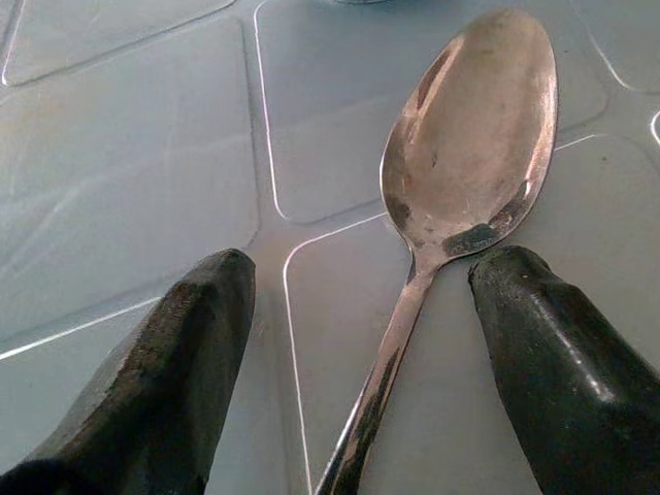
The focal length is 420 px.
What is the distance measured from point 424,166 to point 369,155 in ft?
0.058

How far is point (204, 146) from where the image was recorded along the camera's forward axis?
0.443ft

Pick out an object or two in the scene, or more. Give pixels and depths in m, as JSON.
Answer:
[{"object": "metal spoon", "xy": [464, 155], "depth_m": 0.110}]

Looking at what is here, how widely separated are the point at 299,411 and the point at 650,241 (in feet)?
0.294

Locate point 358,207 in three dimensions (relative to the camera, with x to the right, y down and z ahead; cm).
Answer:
(0.8, -1.0, 11.6)

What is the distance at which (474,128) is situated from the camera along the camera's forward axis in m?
0.110

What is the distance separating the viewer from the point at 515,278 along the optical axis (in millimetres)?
81

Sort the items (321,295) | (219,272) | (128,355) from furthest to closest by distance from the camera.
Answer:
1. (321,295)
2. (219,272)
3. (128,355)

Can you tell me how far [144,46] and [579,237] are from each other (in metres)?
0.159

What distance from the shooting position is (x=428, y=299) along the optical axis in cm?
10.1

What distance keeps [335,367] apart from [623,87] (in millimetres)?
109

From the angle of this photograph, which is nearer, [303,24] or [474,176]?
[474,176]

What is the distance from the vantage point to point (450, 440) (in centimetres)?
8.4

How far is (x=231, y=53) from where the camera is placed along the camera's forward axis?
0.480 feet

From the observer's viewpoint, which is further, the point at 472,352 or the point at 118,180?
the point at 118,180

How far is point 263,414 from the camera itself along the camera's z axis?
0.313 feet

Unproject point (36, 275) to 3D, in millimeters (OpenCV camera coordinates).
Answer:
(-89, 10, 127)

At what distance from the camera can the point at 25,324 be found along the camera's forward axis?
0.395 ft
